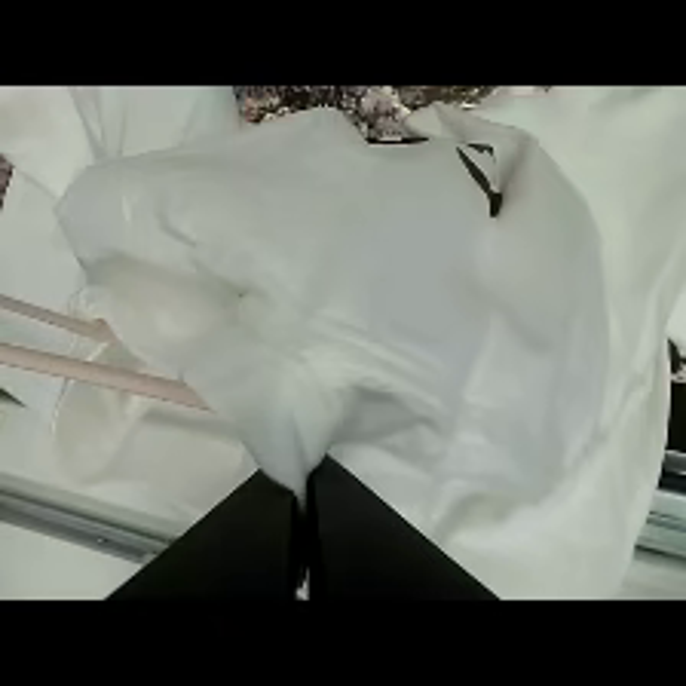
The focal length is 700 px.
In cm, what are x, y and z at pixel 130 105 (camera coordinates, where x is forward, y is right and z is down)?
(45.3, -10.9, -17.6)

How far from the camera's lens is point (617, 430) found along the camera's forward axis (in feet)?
1.36

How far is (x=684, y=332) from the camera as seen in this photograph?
15.40 inches

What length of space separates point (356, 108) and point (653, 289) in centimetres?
19.9

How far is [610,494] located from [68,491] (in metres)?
0.41

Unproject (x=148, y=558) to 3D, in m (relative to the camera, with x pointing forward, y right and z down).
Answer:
(0.568, -0.122, 0.146)

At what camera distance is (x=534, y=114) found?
0.39 m

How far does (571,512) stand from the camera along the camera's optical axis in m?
0.43

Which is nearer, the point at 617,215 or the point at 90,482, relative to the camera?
the point at 617,215

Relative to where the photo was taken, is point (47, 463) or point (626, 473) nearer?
point (626, 473)

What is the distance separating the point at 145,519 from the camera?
0.56 meters

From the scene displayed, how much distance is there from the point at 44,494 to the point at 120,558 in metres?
0.09

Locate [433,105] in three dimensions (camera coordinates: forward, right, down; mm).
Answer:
(403, 77, -157)

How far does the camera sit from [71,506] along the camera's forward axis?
584mm

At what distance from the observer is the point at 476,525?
0.45 m

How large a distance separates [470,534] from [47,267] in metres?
0.36

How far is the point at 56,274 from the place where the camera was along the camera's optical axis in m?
0.52

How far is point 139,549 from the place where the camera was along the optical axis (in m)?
0.57

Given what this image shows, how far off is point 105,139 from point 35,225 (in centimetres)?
9.6

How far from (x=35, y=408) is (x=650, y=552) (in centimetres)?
45.7

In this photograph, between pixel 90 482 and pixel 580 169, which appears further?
pixel 90 482
